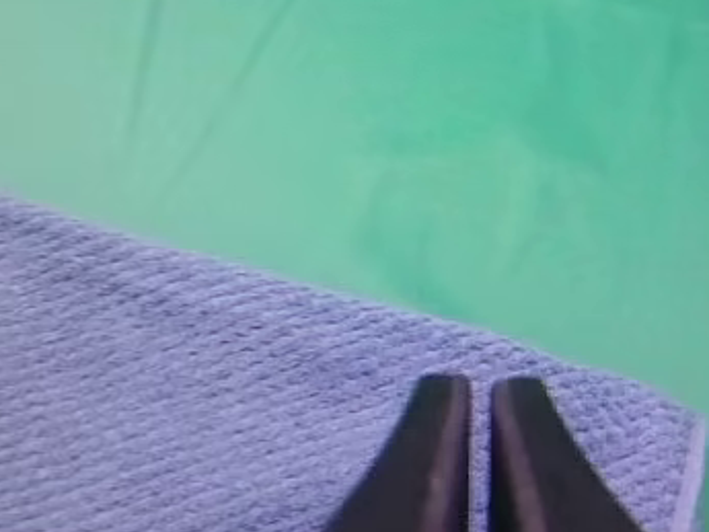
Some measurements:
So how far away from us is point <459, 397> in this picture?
110 mm
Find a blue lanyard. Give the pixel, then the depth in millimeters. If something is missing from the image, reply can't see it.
can't see it
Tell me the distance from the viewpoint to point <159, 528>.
409 mm
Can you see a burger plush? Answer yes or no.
No
